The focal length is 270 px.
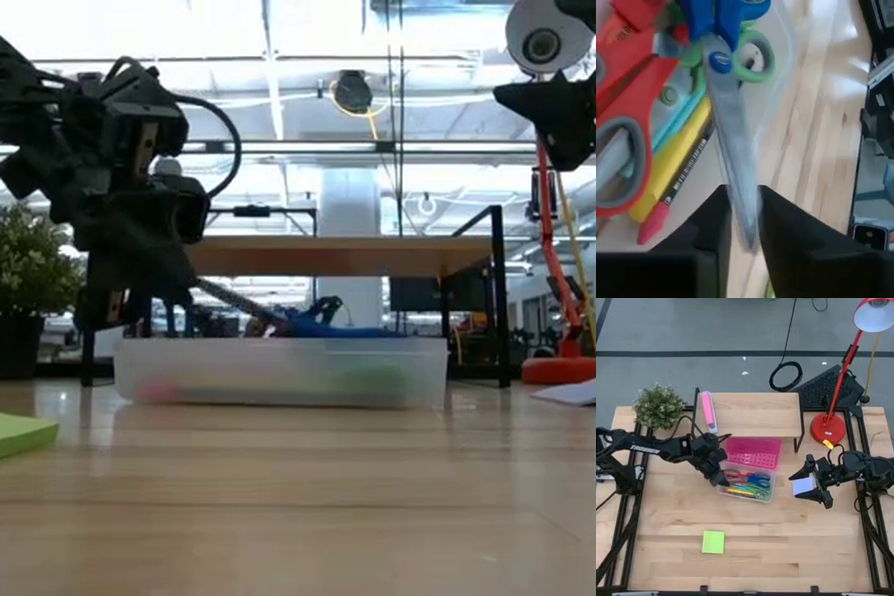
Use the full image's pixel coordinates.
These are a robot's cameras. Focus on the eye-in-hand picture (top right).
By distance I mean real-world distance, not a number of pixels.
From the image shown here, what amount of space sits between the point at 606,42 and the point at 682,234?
105mm

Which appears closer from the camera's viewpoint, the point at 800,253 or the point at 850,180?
the point at 800,253

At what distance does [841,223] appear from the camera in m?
0.400

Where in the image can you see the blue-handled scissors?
(723, 92)

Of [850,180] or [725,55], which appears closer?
[725,55]

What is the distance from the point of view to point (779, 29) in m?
0.280

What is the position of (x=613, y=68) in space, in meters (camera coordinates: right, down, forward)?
(-0.059, -0.037, 0.116)

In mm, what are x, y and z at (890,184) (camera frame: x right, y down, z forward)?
(553, 139, 1074)

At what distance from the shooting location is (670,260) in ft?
0.113

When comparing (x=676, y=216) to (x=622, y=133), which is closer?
(x=622, y=133)

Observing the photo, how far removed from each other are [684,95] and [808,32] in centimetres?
24.0

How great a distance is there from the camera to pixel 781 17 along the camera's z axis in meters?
0.284

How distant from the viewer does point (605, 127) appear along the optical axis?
0.371ft

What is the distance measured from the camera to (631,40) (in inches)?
4.88

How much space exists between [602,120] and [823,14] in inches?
14.05

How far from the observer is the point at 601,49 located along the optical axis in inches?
4.43

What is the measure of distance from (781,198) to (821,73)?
1.009 ft

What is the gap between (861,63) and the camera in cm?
51.8
